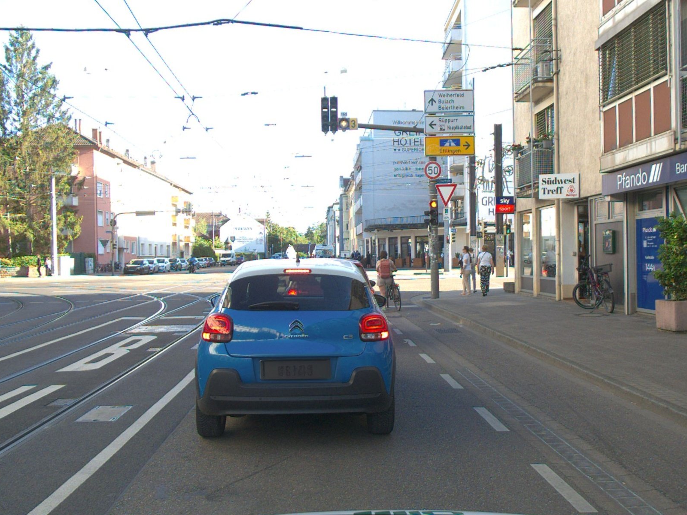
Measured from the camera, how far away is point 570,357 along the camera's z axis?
935 cm

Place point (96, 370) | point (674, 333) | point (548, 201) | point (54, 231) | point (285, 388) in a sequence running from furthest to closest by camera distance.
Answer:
point (54, 231)
point (548, 201)
point (674, 333)
point (96, 370)
point (285, 388)

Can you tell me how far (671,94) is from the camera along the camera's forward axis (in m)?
11.7

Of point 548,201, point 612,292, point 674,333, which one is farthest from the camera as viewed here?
point 548,201

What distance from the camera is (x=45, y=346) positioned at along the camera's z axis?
40.0 ft

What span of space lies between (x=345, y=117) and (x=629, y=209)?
36.1 ft

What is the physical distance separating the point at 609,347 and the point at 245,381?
254 inches

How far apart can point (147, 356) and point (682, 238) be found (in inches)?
355

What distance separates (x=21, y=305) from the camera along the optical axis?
23.4m

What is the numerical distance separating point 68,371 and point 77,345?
299 centimetres

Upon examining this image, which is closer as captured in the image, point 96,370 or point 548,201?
point 96,370

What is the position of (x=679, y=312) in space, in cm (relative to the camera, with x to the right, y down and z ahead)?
(549, 86, 1112)

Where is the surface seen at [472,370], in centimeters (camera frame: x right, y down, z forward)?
(178, 149, 952)

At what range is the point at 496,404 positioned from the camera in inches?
283

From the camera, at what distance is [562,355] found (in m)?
9.62

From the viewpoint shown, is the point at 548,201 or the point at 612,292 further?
the point at 548,201

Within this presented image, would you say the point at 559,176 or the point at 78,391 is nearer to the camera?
the point at 78,391

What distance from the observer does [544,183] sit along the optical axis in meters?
17.7

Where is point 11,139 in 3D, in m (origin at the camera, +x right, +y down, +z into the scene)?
(-28.89, -9.82, 61.60)

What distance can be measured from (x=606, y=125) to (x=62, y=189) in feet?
183

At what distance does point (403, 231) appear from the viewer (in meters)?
71.7

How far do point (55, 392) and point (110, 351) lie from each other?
3.27 meters

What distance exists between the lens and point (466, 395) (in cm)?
769
